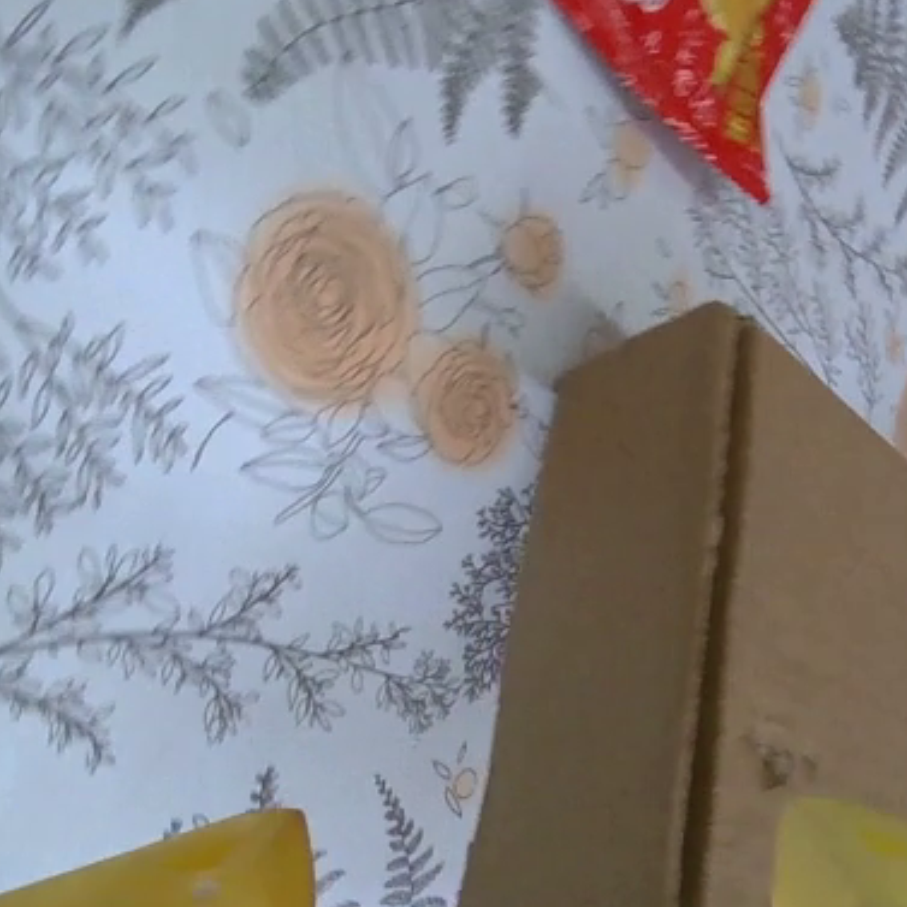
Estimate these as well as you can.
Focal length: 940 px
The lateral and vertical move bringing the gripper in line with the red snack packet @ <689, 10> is 3.6 cm right and 8.1 cm up.
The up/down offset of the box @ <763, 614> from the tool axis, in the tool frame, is 2.2 cm down.
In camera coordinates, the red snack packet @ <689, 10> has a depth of 22.2 cm.
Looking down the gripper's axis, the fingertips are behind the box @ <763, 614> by 7.9 cm.
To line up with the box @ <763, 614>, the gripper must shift right.
